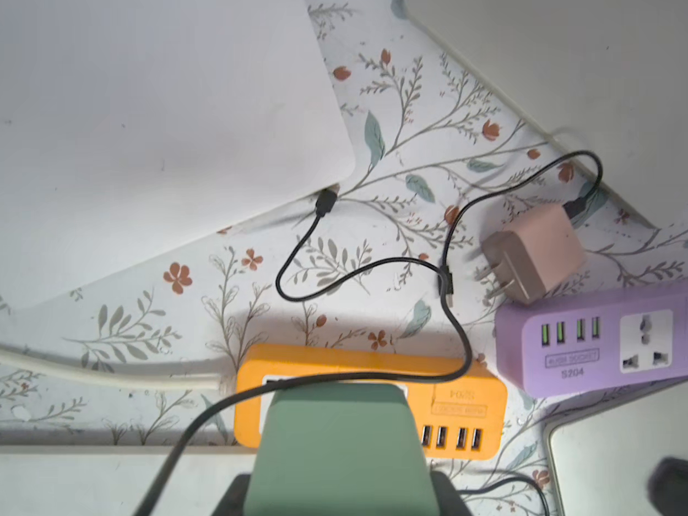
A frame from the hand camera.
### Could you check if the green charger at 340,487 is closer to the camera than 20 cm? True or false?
true

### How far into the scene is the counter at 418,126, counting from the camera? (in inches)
The range from the camera to the counter at 418,126 is 8.6 in.

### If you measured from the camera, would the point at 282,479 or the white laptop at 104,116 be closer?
Comparing the point at 282,479 with the white laptop at 104,116, the nearer to the camera is the point at 282,479.

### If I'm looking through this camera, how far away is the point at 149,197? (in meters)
The point at 149,197 sits 0.201 m from the camera.

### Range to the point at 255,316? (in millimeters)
The distance from the camera to the point at 255,316 is 222 mm.

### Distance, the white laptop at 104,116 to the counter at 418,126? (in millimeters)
The distance of the white laptop at 104,116 from the counter at 418,126 is about 168 mm.

